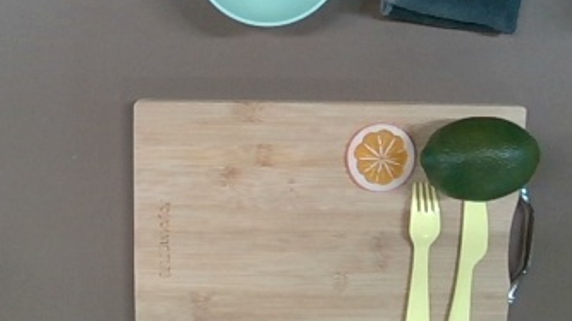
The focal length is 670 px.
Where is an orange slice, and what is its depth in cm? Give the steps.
Pixel: (378, 150)
Edge pixels: (380, 124), (380, 191)
Apparent size = 191 − 124 = 67 px
Physical size ≈ 5.7 cm
Depth = focal length × physical size ÷ apparent size = 670 × 5.7 ÷ 67 = 57.0 cm
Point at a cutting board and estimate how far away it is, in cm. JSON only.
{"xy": [268, 261], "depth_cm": 57.8}
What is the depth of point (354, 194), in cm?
56.5
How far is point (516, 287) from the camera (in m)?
0.584
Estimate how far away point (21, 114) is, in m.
0.575
